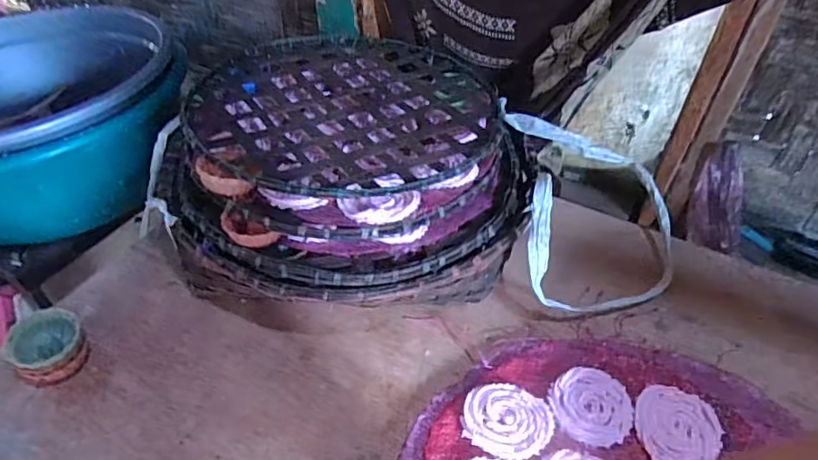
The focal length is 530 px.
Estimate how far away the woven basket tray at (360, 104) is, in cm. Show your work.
Opposite edges: (183, 114), (498, 114)
True span ≈ 38.2 cm
Span in the image = 498 - 183 = 315 px
Depth = focal length × true span / span in the image = 530 × 38.2 / 315 = 64.3 cm
